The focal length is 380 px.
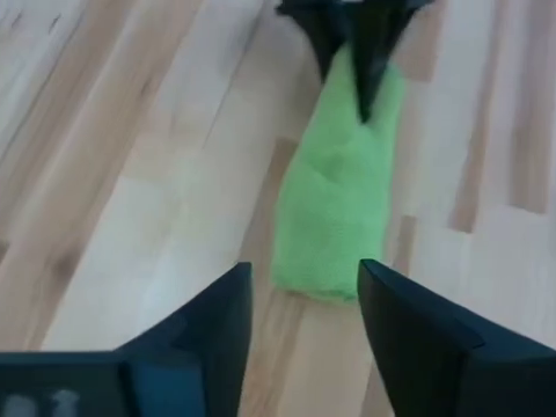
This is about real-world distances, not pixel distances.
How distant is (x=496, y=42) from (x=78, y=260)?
1.102 feet

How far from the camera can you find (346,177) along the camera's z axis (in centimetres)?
21.1

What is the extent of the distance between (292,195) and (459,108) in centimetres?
14.8

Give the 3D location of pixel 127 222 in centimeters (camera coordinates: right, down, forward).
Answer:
(-9.2, 0.9, 22.7)

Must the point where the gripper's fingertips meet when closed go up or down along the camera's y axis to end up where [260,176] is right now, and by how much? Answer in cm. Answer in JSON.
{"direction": "up", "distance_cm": 4.1}

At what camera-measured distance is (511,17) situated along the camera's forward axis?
11.85 inches

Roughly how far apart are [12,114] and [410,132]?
27.1 cm

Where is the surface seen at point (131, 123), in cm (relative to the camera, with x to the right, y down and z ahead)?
(-9.9, -5.7, 24.9)

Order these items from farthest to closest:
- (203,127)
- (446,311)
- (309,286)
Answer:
(203,127)
(309,286)
(446,311)

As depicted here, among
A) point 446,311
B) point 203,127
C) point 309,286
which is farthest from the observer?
point 203,127

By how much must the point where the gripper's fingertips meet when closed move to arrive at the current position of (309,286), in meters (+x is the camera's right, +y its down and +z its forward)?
(0.010, 0.022, 0.092)

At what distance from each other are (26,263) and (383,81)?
0.792ft

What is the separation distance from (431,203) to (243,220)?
0.12 meters

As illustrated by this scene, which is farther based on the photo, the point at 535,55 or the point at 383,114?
the point at 535,55

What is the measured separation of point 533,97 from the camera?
27.8 cm

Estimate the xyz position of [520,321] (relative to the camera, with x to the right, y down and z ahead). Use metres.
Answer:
(0.145, 0.068, 0.226)

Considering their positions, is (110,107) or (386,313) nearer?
(386,313)

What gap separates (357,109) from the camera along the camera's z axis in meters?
0.22

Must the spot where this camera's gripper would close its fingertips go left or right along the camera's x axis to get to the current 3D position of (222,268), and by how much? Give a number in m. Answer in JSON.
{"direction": "left", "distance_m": 0.040}

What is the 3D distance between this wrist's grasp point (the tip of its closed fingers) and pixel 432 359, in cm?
4.8

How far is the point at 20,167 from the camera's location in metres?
0.23

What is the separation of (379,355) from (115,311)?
0.17m

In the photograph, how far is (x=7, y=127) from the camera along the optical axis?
0.24 m

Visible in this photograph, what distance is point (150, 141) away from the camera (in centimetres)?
24.6

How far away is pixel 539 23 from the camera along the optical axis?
11.84 inches

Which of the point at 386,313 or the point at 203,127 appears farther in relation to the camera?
the point at 203,127

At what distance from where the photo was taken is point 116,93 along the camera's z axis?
0.26 m
